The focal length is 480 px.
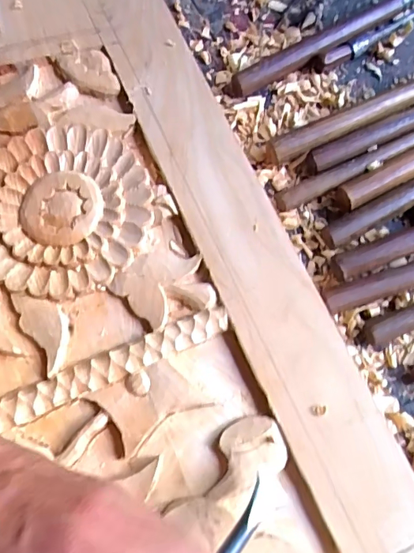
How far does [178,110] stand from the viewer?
30.0cm

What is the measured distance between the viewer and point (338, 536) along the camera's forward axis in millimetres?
229

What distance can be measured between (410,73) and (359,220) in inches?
5.68

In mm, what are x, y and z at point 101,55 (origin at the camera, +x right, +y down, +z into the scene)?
(-69, -145, 318)

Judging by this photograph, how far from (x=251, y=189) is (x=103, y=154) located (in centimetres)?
9.4

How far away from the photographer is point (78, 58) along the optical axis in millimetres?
314

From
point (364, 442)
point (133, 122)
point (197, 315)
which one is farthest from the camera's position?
point (133, 122)

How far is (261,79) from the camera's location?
0.365m

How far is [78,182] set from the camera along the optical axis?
0.290 metres

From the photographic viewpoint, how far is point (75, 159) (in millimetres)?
295

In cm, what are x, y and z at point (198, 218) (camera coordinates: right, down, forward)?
(-0.5, -3.4, 28.3)

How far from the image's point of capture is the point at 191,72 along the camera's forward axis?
12.17 inches

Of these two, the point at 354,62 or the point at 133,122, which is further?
the point at 354,62

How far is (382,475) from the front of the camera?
0.765 ft

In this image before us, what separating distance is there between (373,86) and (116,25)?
0.198 meters

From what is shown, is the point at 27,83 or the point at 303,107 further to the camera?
the point at 303,107

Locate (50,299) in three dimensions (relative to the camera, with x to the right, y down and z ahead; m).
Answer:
(-0.087, 0.013, 0.269)

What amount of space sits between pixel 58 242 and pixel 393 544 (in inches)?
9.31

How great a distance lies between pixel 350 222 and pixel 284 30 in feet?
0.594

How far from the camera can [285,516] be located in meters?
0.239

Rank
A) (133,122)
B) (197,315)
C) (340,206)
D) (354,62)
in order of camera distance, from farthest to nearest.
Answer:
(354,62) > (340,206) > (133,122) > (197,315)

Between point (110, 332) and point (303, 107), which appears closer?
point (110, 332)

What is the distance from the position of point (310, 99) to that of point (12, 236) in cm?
23.9
